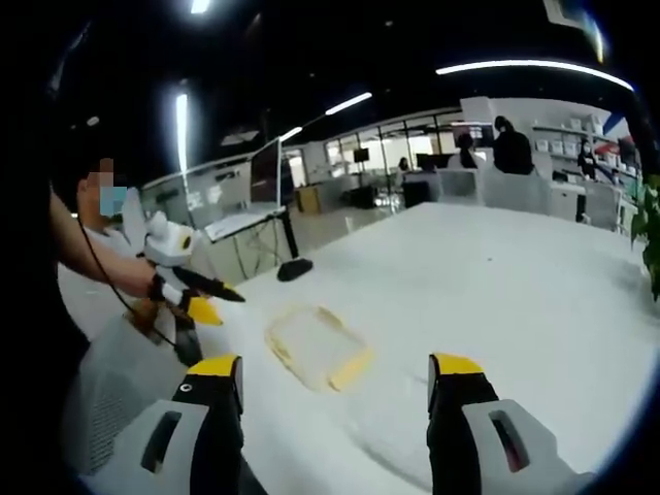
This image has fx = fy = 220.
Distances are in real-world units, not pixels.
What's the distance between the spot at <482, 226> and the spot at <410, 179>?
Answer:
around 422 cm
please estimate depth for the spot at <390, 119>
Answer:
around 463 cm
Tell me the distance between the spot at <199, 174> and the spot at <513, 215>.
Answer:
around 581 cm
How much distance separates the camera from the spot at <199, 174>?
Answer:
around 441 cm
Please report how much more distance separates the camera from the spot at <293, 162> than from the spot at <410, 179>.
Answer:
around 85 cm
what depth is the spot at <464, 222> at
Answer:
around 73 cm
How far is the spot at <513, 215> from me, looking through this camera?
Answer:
around 71 cm
